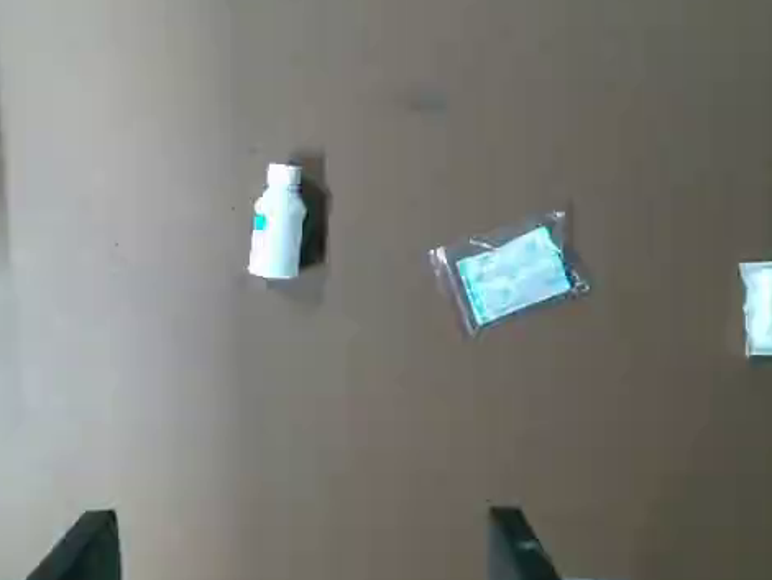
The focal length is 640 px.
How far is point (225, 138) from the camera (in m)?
0.58
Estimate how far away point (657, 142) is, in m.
0.57
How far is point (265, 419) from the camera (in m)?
0.62
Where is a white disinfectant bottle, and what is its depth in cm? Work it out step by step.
Position in the image: (281, 207)
Edge pixels: (272, 279), (285, 164)
Size in pixels = √((285 - 272)² + (279 - 164)²) = 116 px
True size ≈ 10.0 cm
Depth = focal length · true size / size in pixels = 640 · 10.0 / 116 = 55.2 cm
